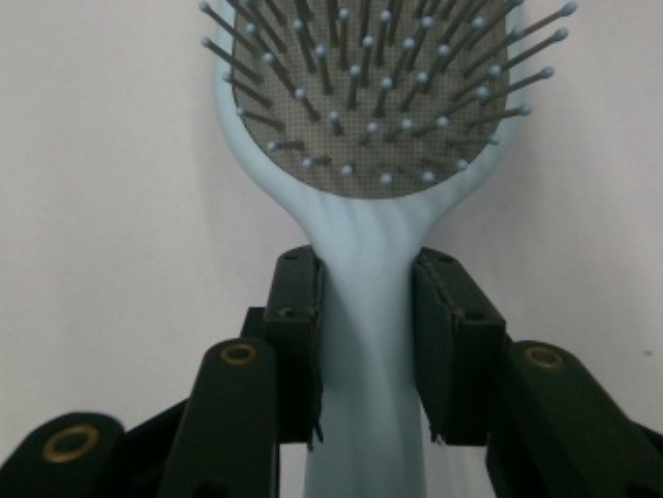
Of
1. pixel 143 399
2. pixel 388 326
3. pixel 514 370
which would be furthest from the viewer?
pixel 143 399

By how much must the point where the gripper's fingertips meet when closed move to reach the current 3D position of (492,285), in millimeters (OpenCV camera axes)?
(40, 4, 18)

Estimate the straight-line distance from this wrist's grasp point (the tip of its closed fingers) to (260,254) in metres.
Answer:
0.033

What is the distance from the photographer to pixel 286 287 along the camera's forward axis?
81mm

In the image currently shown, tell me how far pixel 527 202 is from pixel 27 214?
5.90 inches

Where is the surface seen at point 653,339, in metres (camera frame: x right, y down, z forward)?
(0.090, 0.025, 0.128)

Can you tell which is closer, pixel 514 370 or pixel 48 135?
pixel 514 370

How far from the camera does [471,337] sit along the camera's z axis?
70mm

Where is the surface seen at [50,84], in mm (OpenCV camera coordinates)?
(-90, -53, 140)

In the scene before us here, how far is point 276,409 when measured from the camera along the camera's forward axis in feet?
0.186

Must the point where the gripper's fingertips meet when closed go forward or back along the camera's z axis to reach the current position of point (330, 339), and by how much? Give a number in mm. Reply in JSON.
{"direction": "back", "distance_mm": 26}

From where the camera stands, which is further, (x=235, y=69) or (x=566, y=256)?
(x=566, y=256)

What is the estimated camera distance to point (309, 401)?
7.2cm

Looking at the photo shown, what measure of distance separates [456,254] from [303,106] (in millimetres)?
66

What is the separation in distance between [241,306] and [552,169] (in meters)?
0.100

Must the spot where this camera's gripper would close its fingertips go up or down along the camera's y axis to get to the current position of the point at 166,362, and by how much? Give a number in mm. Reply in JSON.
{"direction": "down", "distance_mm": 26}

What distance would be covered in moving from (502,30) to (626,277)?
0.269ft

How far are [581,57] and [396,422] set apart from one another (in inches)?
4.99

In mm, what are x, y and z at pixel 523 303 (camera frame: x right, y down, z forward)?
(54, 16, 129)

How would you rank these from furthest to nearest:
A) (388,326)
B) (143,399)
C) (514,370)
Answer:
(143,399) → (388,326) → (514,370)

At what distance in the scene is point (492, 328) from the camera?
0.070 meters

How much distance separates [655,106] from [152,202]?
15.5cm

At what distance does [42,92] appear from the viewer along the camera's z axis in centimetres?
14.0

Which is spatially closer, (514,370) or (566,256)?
(514,370)

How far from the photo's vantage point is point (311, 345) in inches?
2.77

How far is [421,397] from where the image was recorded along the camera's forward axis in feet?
0.274

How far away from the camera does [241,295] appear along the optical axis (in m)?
0.130
